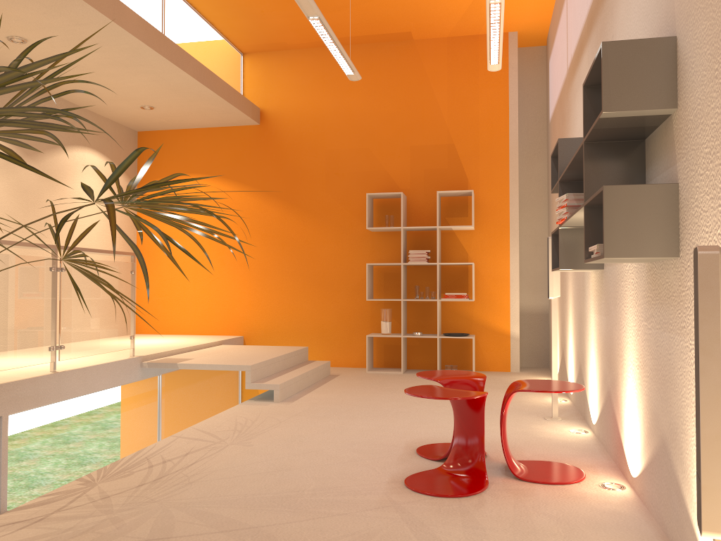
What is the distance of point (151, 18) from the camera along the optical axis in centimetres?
569

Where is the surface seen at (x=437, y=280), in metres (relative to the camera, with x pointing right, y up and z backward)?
(0.84, -0.10, -6.80)

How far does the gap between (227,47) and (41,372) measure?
4487 mm

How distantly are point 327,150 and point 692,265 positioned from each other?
5825 millimetres

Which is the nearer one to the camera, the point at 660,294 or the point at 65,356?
the point at 660,294

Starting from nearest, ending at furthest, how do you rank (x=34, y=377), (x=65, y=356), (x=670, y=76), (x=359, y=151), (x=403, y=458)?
(x=670, y=76) < (x=403, y=458) < (x=34, y=377) < (x=65, y=356) < (x=359, y=151)

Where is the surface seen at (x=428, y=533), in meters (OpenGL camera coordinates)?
(0.26, -1.02, -2.41)

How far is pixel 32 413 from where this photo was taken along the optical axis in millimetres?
4191

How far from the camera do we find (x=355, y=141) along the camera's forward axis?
24.4 ft

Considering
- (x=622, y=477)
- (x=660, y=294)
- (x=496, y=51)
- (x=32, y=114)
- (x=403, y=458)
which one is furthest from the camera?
(x=496, y=51)

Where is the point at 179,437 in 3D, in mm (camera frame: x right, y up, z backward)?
(-1140, -1056, -3943)

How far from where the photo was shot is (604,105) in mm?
2266

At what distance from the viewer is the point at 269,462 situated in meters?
3.39

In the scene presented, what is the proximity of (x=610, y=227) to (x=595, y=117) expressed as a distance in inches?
27.9

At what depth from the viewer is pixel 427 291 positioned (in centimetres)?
690

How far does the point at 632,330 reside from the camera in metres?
2.94

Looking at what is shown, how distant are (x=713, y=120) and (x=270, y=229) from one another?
616 centimetres

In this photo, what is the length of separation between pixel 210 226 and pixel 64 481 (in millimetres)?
2559

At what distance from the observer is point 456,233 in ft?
23.5

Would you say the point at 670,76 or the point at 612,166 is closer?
the point at 670,76

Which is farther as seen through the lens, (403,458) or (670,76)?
(403,458)

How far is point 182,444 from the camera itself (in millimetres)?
3767

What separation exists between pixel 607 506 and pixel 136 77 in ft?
17.7
